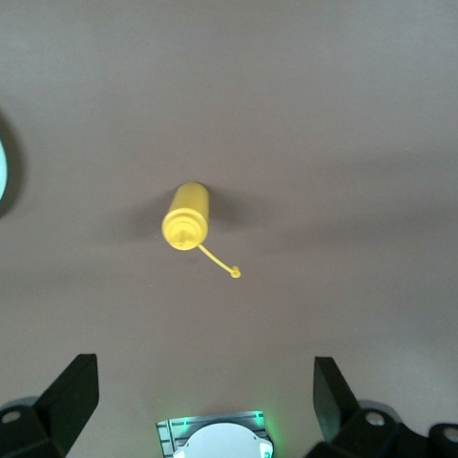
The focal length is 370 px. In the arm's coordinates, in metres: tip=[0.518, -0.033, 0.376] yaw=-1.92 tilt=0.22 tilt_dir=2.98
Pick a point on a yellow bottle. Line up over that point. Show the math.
Yellow bottle: at (185, 221)
Where the gripper would land: (211, 186)
Gap right in the image ≈ -0.026 m
Gap up in the image ≈ -0.004 m
Image right, in the arm's axes = (cos(yaw), sin(yaw)) = (cos(-1.92), sin(-1.92)) = (-0.342, -0.940)
Image up, in the arm's axes = (-sin(yaw), cos(yaw)) = (0.940, -0.342)
Move = gap right · image right + gap up · image up = -0.026 · (-0.342, -0.940) + (-0.004) · (0.940, -0.342) = (0.005, 0.026) m
Goal = tip + move = (0.518, -0.033) + (0.005, 0.026) = (0.523, -0.007) m
Distance to move = √(0.005² + 0.026²) = 0.026 m
Lined up already (within 0.02 m)? 0.026 ≥ 0.02, so no
